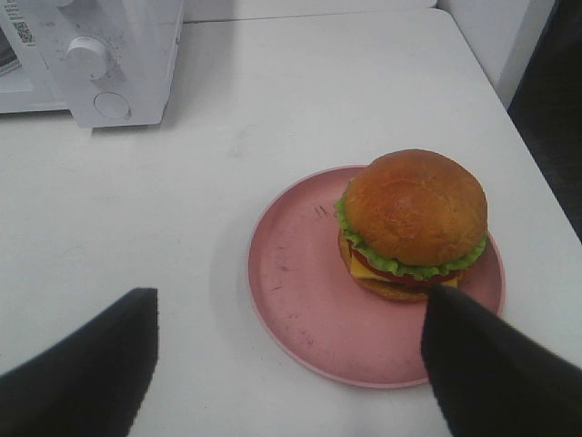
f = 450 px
The round pink plate @ x=300, y=290 and the point at x=316, y=269 are 1.0 in apart.
The white table @ x=273, y=101 is at a depth of 22.1 in.
Comparing how far the round pink plate @ x=300, y=290 and the burger @ x=415, y=219 are from the camera, the nearer is the burger.
Measured from the camera, the point at x=394, y=350 is 13.7 in away.
In the real scene, the white table @ x=273, y=101 and the point at x=352, y=187 are separated by 9.5 in, point to point.
Between the point at x=352, y=187 and the point at x=192, y=68, the one more in the foreground is the point at x=352, y=187.
In this photo, of the point at x=444, y=168 and the point at x=108, y=195, the one closer to the camera is the point at x=444, y=168.
The point at x=316, y=269 is at a depth of 15.6 in.
